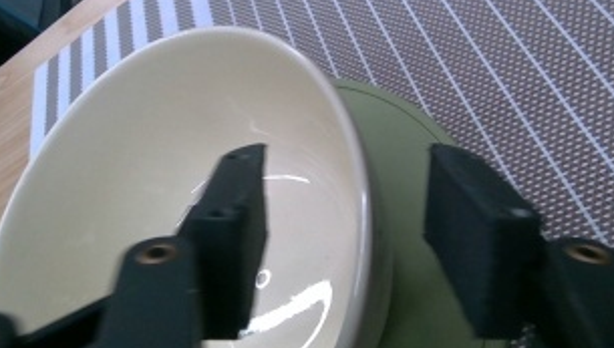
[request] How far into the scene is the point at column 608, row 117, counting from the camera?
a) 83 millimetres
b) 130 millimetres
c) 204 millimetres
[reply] b) 130 millimetres
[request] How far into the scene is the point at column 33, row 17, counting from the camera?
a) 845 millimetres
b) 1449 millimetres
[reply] b) 1449 millimetres
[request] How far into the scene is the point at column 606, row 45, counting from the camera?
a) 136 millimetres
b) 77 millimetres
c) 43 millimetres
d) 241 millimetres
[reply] a) 136 millimetres
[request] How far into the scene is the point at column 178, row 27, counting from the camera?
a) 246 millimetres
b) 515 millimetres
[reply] a) 246 millimetres
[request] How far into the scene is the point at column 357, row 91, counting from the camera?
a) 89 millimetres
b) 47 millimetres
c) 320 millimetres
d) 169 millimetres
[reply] d) 169 millimetres
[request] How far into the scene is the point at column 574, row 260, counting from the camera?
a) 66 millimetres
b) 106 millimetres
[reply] a) 66 millimetres
